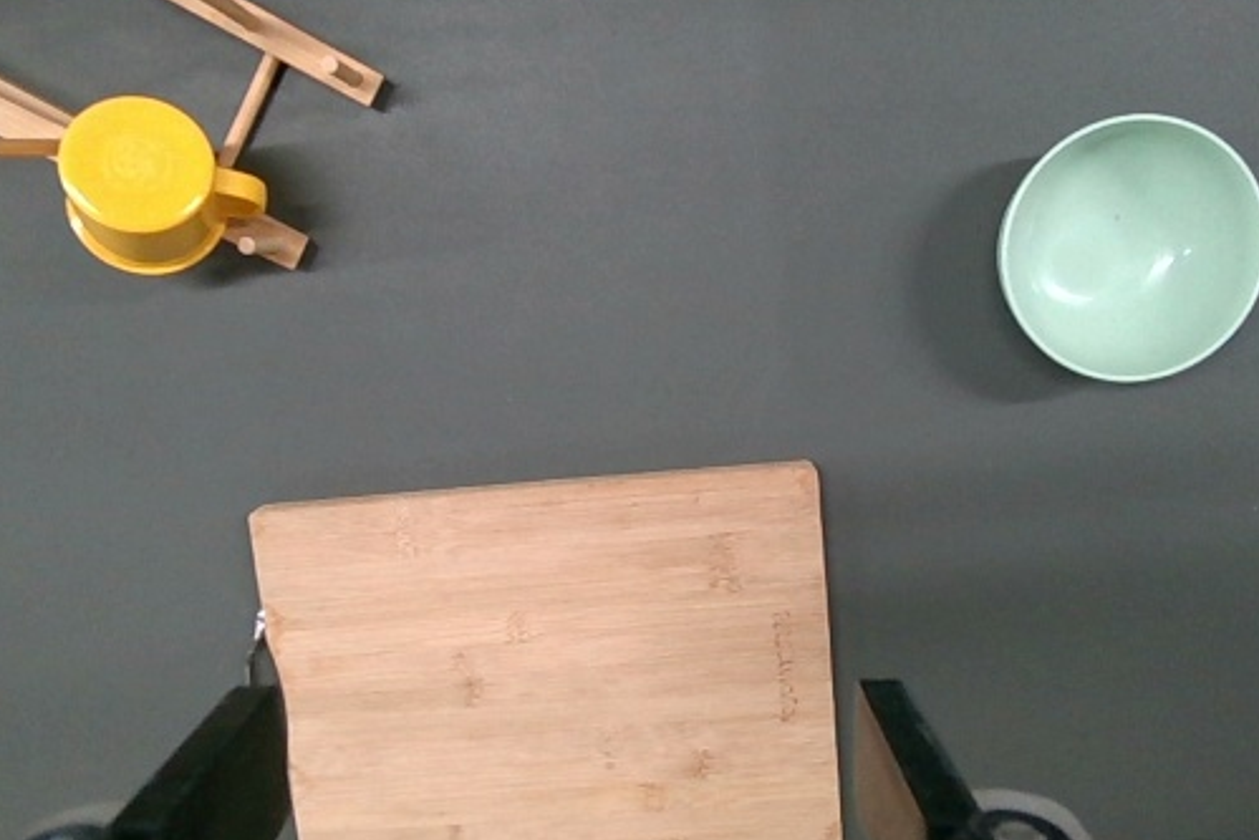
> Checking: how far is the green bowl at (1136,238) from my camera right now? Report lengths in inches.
21.0 inches from the camera.
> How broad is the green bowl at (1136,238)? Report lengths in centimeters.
Something like 13.3 centimeters.
